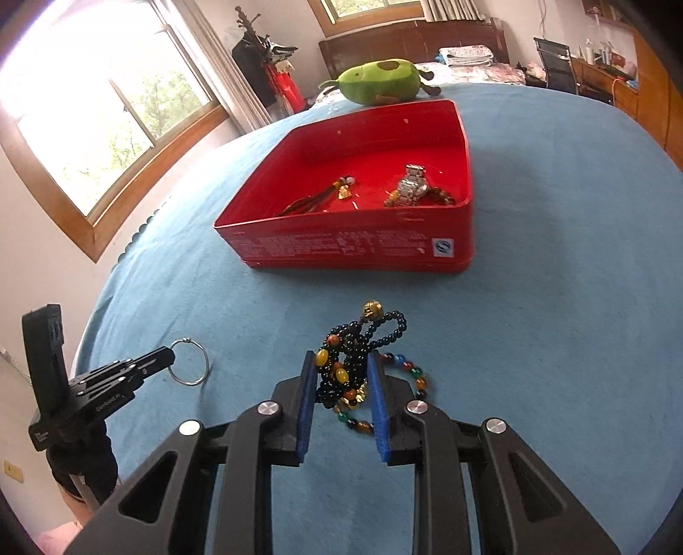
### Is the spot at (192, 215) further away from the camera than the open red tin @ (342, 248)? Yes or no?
Yes.

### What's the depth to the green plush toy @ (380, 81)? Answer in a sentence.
From the lens, the green plush toy @ (380, 81) is about 0.411 metres away.

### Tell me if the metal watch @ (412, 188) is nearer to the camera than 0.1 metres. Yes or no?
No.

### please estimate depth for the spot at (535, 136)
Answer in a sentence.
The range from the camera to the spot at (535, 136) is 0.255 metres.

